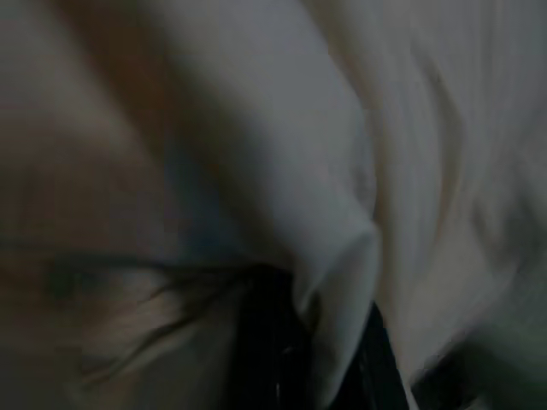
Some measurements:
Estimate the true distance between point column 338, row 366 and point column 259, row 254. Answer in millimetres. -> 26 millimetres
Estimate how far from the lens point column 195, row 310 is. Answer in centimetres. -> 8.5 centimetres
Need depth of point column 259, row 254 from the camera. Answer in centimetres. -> 7.4 centimetres
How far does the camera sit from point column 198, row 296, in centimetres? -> 8.4 centimetres
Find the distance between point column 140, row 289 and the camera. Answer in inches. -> 3.2 inches
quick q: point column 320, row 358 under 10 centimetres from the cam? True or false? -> true
